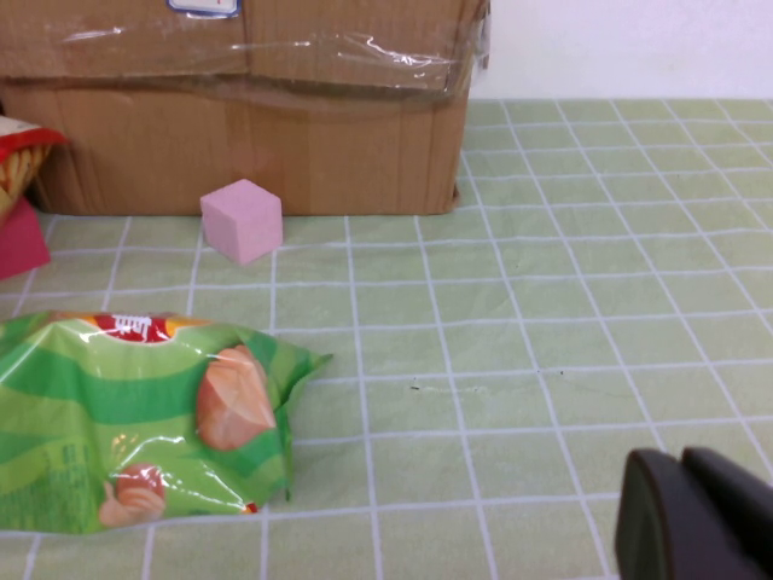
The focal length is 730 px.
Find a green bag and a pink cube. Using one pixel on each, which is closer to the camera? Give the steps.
Green bag: pixel (134, 424), depth ≈ 30.1 cm
Pink cube: pixel (242, 219), depth ≈ 45.1 cm
Comparison: 30.1 < 45.1
Closer to the camera: green bag
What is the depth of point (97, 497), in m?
0.31
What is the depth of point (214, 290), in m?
0.45
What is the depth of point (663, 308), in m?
0.45
